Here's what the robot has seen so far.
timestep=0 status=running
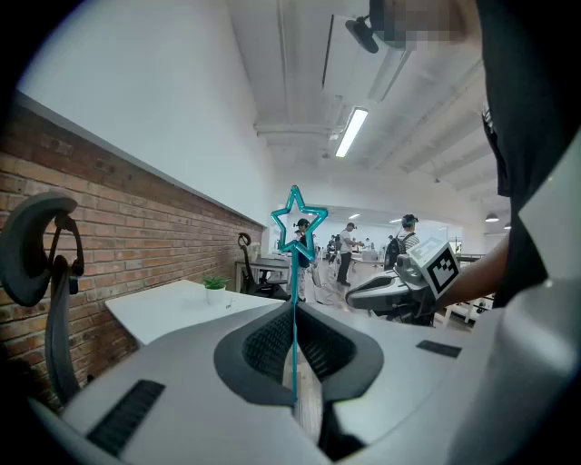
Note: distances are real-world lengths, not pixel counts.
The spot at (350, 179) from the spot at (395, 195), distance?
1.6 m

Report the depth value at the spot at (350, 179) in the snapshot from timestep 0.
3.6 m

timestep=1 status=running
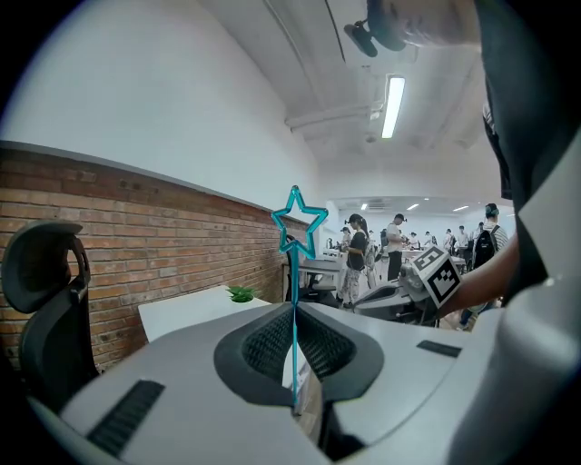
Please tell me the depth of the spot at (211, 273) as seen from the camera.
0.9 m

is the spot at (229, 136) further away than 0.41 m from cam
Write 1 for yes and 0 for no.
1

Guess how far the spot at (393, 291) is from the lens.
0.2 m

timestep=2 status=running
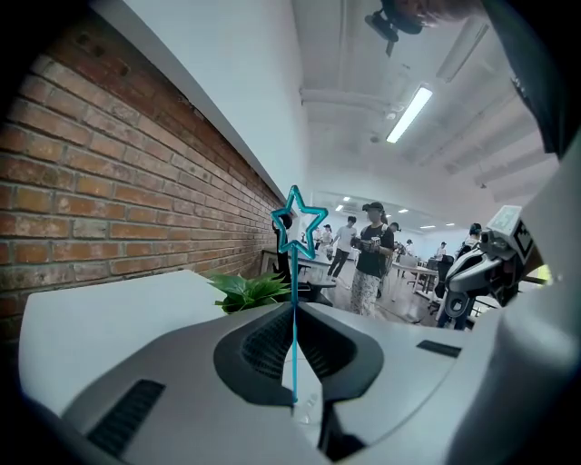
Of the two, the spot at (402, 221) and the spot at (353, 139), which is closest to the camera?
the spot at (353, 139)

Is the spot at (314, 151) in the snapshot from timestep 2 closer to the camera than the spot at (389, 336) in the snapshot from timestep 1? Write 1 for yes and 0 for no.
0

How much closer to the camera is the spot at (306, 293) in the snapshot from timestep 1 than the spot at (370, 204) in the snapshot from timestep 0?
2.0 m

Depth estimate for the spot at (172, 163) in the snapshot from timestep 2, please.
0.4 m

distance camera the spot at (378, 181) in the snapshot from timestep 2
2.9 m

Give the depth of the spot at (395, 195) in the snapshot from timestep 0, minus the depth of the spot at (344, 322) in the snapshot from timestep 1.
3.5 m

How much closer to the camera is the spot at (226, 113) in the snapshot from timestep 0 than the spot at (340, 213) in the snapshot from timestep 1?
4.0 m

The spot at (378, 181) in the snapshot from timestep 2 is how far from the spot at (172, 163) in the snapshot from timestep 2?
3.6 m

